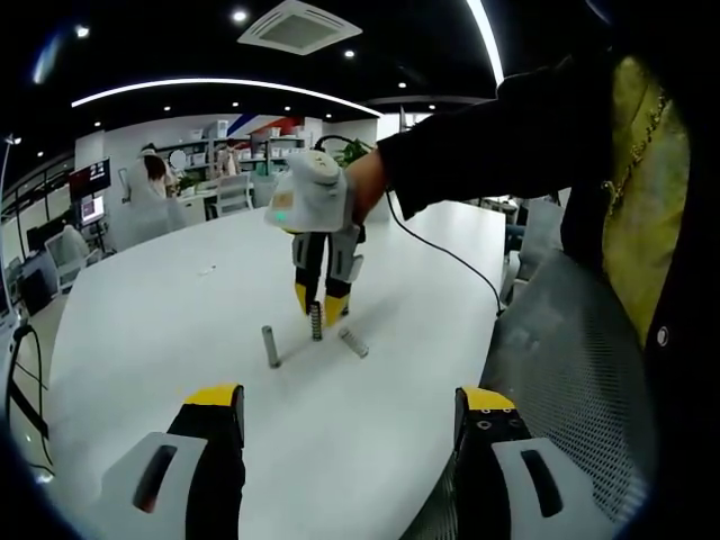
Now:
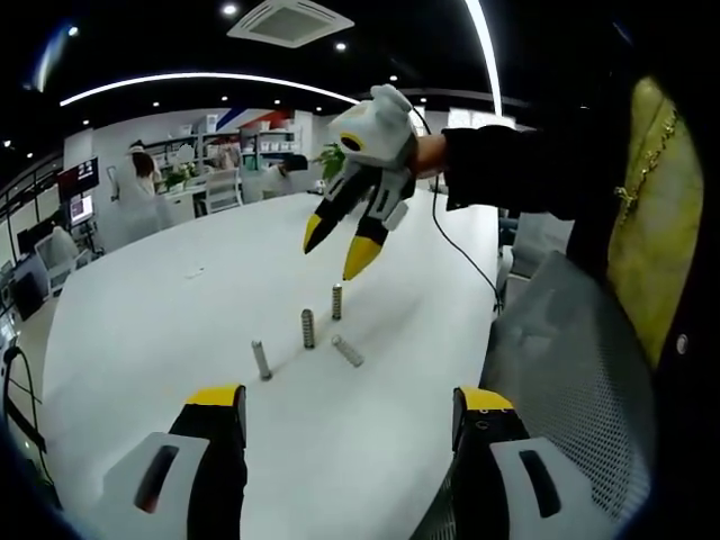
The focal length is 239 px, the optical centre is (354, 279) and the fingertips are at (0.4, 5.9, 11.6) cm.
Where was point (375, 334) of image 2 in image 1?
[380, 328]
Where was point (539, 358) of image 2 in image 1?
[537, 358]
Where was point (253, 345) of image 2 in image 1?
[263, 331]
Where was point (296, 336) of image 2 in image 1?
[304, 327]
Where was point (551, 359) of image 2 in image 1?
[549, 359]
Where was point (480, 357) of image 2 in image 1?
[482, 358]
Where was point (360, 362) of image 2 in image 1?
[366, 353]
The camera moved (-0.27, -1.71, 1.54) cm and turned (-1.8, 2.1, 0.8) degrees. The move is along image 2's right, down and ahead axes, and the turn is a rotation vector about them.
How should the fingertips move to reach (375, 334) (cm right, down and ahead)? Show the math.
Match in image 1: (380, 328)
Lens distortion: too large to triangulate
Depth ≈ 33.6 cm
Right of the camera ≈ 3.0 cm
Down from the camera ≈ 7.9 cm
From the fingertips = (right, down, depth) − fingertips = (3.0, 7.9, 33.6) − (0.4, 5.9, 11.6) = (2.6, 2.0, 22.0) cm
Is that point where the fingertips would close? no
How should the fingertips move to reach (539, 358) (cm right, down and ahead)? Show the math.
Match in image 1: (537, 358)
Lens distortion: too large to triangulate
Depth ≈ 21.2 cm
Right of the camera ≈ 22.4 cm
Down from the camera ≈ 9.5 cm
From the fingertips = (right, down, depth) − fingertips = (22.4, 9.5, 21.2) − (0.4, 5.9, 11.6) = (22.0, 3.6, 9.6) cm
Is that point where the fingertips would close? no
